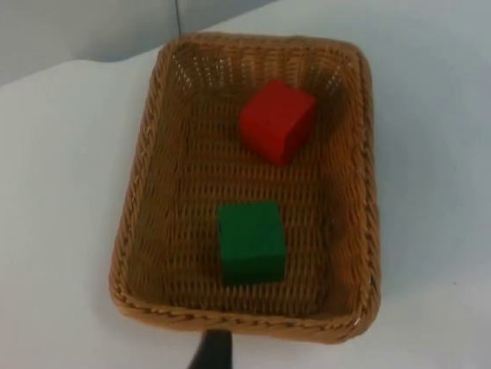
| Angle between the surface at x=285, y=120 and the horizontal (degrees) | 1° |
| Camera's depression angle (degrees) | 56° |
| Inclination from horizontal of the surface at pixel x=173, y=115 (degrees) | 72° |
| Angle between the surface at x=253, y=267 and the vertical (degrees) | 3° |
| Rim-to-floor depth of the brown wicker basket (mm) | 57 millimetres |
